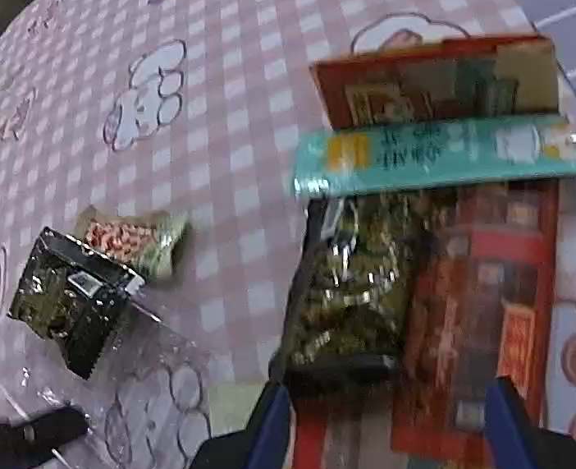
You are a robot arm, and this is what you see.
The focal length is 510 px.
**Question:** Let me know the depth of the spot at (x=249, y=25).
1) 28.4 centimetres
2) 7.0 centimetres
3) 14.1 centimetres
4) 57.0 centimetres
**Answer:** 1

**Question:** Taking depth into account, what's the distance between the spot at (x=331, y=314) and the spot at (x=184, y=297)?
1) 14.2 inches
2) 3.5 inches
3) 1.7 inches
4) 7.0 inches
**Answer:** 2

